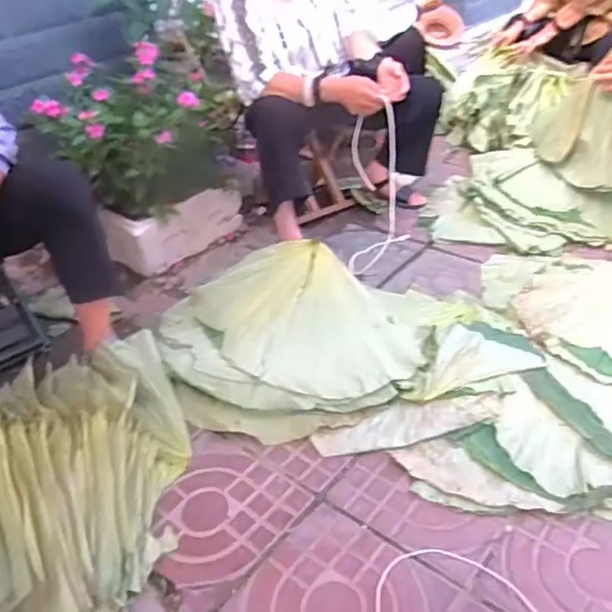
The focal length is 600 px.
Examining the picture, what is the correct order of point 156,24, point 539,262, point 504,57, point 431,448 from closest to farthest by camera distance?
point 431,448, point 539,262, point 156,24, point 504,57

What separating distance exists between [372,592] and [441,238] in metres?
1.16

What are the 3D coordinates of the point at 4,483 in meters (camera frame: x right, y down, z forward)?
(-0.500, 0.294, 1.000)

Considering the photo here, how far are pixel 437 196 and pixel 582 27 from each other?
0.98 meters

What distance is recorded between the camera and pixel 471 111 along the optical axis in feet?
7.52

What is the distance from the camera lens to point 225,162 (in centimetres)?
191.4

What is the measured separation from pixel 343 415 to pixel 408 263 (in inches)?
25.94

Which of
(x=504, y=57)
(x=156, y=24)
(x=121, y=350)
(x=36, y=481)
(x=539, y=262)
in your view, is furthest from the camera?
(x=504, y=57)

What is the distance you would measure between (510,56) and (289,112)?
1.30 meters

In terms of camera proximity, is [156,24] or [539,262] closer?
[539,262]

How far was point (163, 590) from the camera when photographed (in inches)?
40.02

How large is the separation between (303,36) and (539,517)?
1.33 metres

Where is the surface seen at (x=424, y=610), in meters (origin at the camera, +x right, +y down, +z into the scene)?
(0.188, 0.486, 0.962)

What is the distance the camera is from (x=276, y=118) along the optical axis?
5.220ft

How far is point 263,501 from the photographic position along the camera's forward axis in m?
1.15

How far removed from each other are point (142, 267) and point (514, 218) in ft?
3.70

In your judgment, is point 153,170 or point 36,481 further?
point 153,170

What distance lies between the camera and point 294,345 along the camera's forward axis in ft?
4.42

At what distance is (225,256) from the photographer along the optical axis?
193.6 centimetres

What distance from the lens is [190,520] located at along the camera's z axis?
112.1 cm

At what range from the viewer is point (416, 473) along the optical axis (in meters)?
1.16

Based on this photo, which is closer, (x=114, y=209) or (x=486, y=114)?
(x=114, y=209)

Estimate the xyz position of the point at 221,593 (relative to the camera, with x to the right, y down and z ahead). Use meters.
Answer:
(-0.141, 0.479, 1.005)
